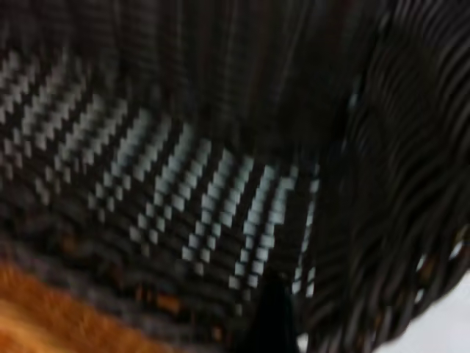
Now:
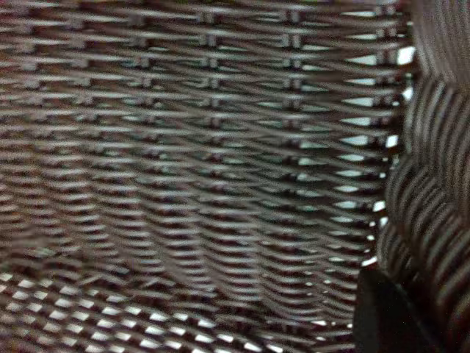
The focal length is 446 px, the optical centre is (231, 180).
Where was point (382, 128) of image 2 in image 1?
out of view
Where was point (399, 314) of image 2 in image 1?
on the gripper
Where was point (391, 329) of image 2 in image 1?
on the gripper
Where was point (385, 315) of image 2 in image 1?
on the gripper
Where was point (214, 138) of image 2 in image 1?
out of view
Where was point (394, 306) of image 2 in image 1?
on the gripper
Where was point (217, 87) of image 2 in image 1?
out of view
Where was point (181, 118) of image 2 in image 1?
out of view
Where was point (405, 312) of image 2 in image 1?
on the gripper
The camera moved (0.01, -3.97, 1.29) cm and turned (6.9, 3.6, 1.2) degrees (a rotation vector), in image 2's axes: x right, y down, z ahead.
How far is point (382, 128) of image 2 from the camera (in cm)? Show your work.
Same point in image 1: out of view, so can't triangulate
Depth by eye ≈ 14.3 cm
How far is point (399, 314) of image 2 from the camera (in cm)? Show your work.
Same point in image 1: it moves with the camera, so can't triangulate
Depth by eye ≈ 9.9 cm
